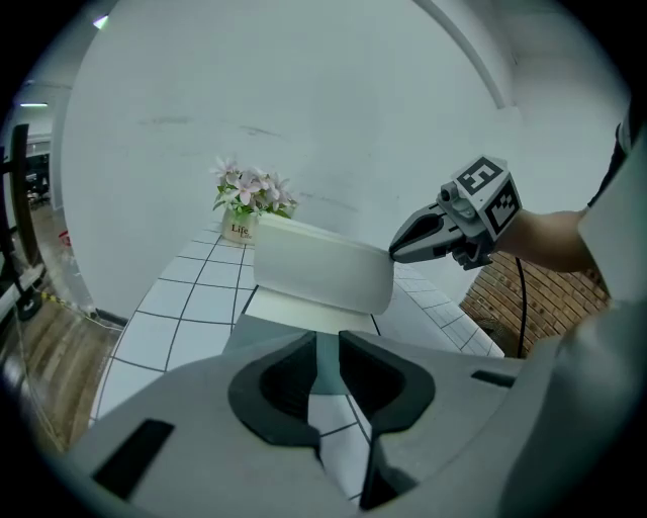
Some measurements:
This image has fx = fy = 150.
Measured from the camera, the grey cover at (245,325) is 176 millimetres away.
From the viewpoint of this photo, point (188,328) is 138 millimetres away.
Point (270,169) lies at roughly 422 millimetres from the camera.
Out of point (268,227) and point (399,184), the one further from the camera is point (399,184).
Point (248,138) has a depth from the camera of 357 millimetres.
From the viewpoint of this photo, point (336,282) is 218 millimetres away.
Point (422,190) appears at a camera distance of 619 millimetres.
